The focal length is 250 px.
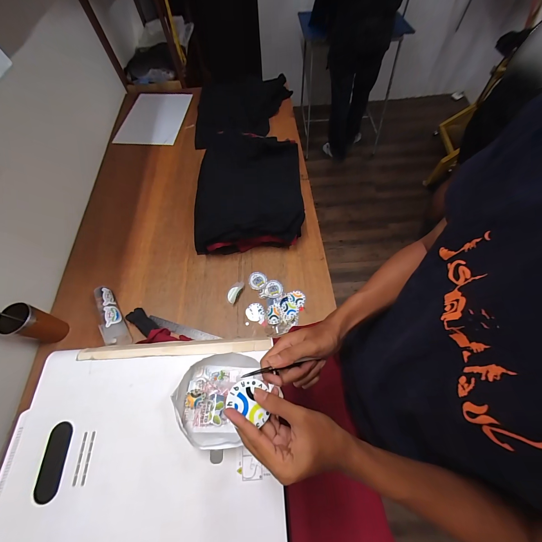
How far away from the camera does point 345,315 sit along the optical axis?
0.396 metres

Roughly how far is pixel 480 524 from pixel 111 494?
0.553m

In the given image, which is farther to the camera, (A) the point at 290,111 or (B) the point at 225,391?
(A) the point at 290,111

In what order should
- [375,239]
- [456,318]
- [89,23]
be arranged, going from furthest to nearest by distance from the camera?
1. [375,239]
2. [89,23]
3. [456,318]

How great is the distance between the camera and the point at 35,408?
500 mm

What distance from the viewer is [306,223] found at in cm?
91.4

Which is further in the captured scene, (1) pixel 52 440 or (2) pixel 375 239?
(2) pixel 375 239

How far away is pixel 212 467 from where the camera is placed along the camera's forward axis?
45.8cm

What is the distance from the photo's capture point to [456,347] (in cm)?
27.7

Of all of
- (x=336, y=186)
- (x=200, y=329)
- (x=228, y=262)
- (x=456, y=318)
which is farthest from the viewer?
(x=336, y=186)

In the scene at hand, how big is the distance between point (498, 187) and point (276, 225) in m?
0.583

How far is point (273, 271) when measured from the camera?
0.821m

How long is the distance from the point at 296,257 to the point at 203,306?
0.343m

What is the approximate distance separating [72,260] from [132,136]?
0.637 meters

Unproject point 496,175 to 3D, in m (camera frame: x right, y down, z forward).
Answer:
(0.229, -0.097, 0.252)

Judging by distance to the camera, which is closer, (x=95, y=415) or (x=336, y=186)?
(x=95, y=415)

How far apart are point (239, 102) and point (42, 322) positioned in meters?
1.201

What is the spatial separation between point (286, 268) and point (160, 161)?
2.497ft

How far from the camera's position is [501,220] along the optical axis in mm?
253

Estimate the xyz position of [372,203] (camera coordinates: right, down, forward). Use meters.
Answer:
(0.786, -0.521, 1.927)

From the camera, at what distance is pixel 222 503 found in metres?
0.437

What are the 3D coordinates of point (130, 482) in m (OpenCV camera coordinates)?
(-0.254, 0.382, 0.449)

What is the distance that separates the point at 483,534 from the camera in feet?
0.861
